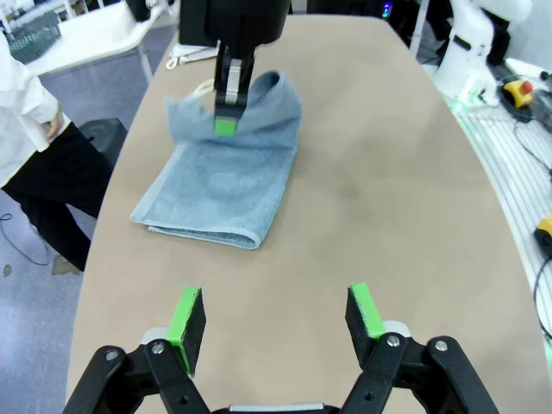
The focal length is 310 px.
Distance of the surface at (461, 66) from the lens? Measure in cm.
Along the camera's viewing axis, the surface at (461, 66) is 66.3 cm out.
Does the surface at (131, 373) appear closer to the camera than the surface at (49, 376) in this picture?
yes
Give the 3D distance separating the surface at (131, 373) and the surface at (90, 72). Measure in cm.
A straight line from the surface at (131, 373) to the surface at (90, 72) would be 324.6 cm long.
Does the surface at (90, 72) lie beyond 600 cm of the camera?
no
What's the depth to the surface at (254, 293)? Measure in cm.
The camera sees the surface at (254, 293) at a depth of 33.8 cm.
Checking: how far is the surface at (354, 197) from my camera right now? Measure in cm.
The estimated depth of the surface at (354, 197) from the camera is 40.7 cm.
